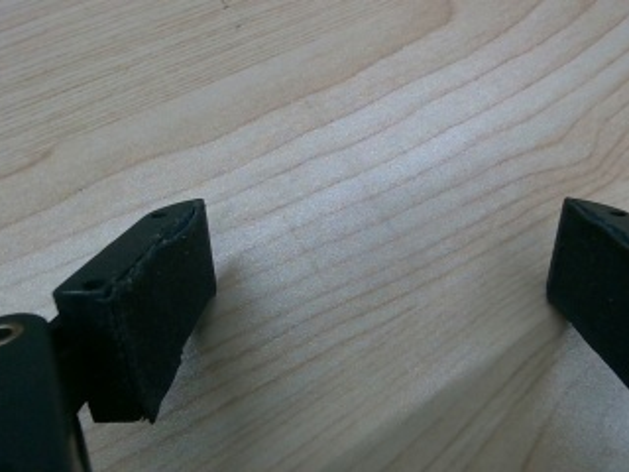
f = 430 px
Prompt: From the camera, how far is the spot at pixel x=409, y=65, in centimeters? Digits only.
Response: 13

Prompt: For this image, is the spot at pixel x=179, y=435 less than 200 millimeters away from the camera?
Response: Yep.

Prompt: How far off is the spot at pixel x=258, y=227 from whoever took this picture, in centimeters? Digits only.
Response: 11

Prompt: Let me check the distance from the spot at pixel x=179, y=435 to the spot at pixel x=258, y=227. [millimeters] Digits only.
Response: 50

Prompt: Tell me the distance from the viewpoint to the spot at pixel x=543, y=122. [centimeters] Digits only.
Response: 12

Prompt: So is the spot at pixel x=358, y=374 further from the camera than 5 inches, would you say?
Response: Nope.

